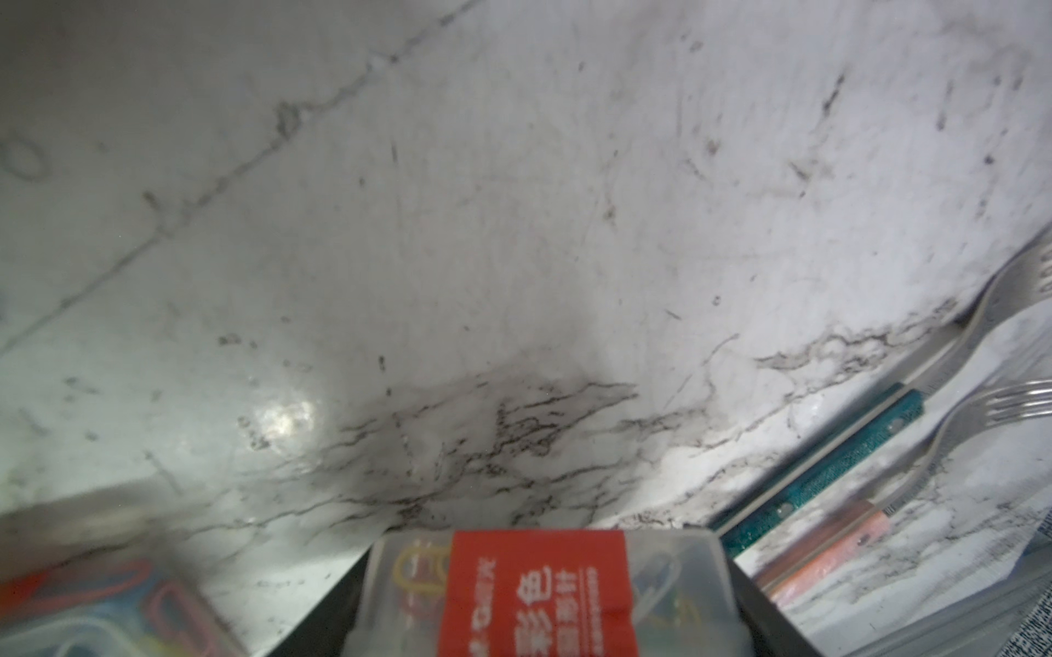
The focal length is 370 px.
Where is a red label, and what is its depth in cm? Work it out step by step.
Position in the image: (506, 607)
Endpoints: (446, 593), (631, 593)
Apparent size = 631 − 446 = 185 px
Actual size ≈ 3.0 cm
Depth = focal length × actual size / apparent size = 370 × 3.0 / 185 = 6.0 cm
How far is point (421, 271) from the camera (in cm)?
6.9
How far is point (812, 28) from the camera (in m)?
0.071
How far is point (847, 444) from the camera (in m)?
0.126
